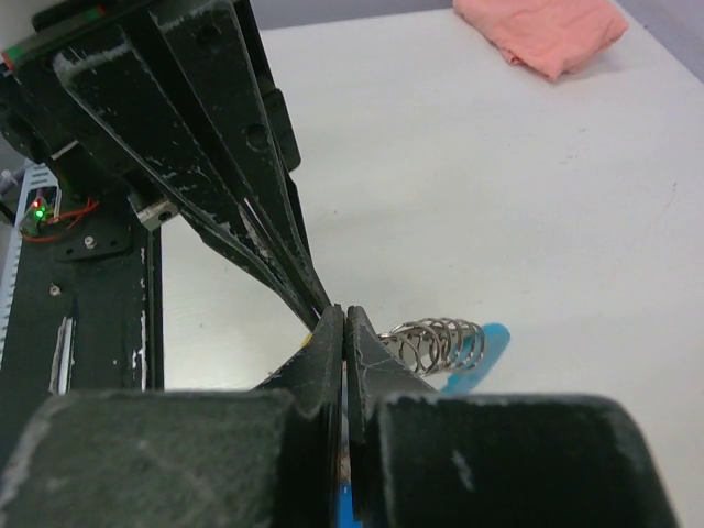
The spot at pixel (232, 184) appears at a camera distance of 15 centimetres.
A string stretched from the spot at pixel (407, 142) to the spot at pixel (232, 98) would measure 39 centimetres.
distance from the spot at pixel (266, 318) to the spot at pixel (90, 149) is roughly 25 centimetres
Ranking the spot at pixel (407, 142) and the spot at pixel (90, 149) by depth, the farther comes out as the spot at pixel (407, 142).
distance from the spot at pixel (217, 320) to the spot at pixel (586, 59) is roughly 55 centimetres
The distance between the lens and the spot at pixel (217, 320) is 38 centimetres.
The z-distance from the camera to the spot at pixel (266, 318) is 38 centimetres.
